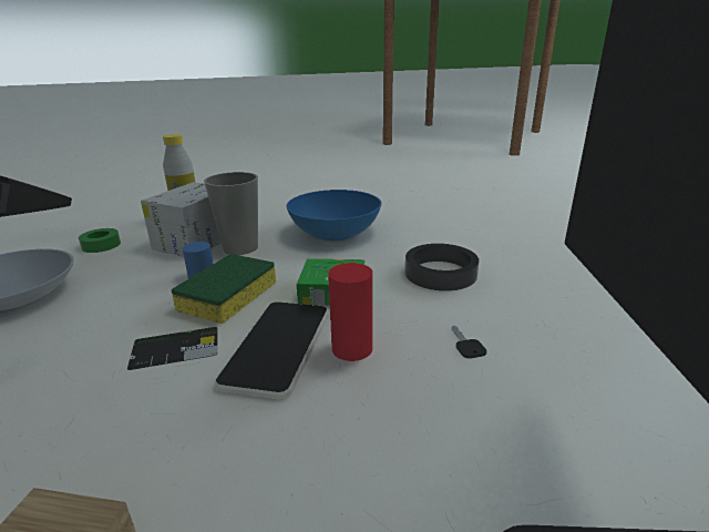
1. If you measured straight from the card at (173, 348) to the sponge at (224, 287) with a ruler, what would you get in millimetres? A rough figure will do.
91 millimetres
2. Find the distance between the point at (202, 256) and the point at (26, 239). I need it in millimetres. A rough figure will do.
382 millimetres
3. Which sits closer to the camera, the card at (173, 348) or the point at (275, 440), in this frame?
the point at (275, 440)
